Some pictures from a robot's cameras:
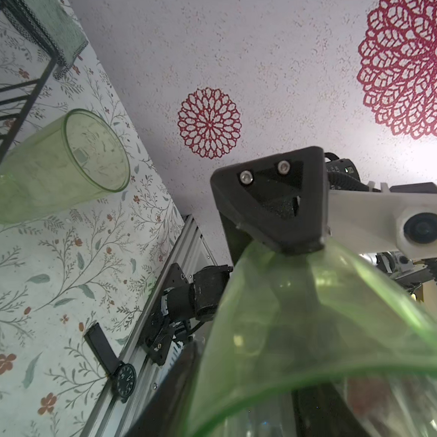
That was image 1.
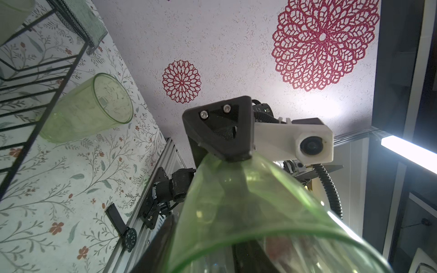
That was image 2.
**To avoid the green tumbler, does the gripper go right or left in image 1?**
Right.

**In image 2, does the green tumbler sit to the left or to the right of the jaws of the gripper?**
Left.

